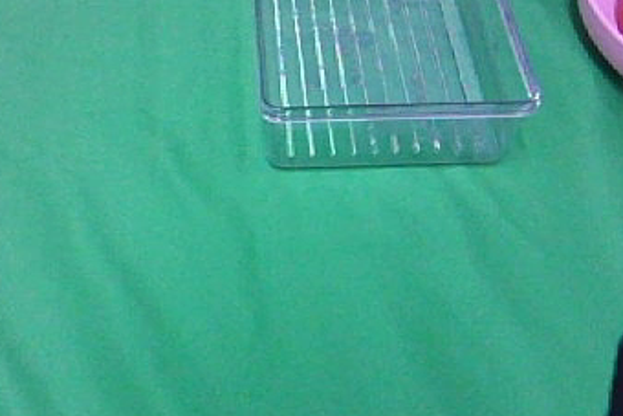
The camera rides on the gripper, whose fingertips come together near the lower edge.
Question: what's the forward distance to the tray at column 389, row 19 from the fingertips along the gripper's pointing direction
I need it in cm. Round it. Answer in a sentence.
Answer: The axial distance from the jaws to the tray at column 389, row 19 is 43 cm.

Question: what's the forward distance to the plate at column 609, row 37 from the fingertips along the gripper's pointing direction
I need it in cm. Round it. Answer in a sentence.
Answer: The axial distance from the jaws to the plate at column 609, row 37 is 38 cm.

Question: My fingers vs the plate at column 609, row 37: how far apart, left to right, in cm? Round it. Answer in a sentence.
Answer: Laterally, the plate at column 609, row 37 lies away from the gripper tips by 20 cm to the right.

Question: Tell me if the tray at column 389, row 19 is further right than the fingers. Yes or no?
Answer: yes

